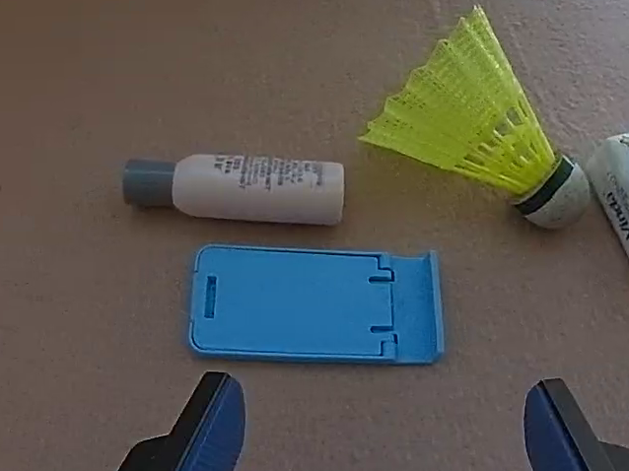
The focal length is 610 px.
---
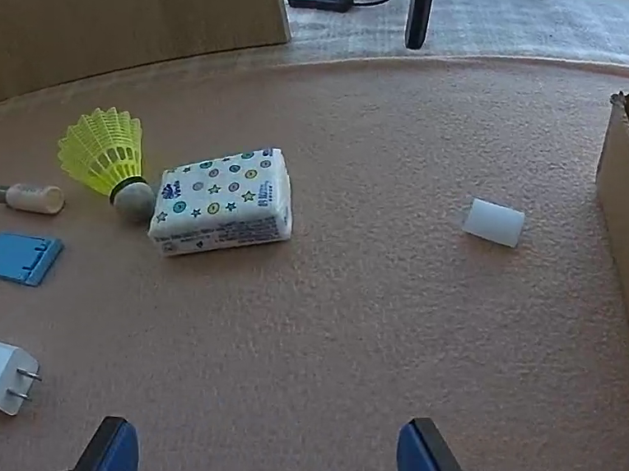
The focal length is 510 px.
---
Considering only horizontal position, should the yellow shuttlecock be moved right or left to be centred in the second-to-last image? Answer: Left.
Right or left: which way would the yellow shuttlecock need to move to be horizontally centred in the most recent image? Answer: Right.
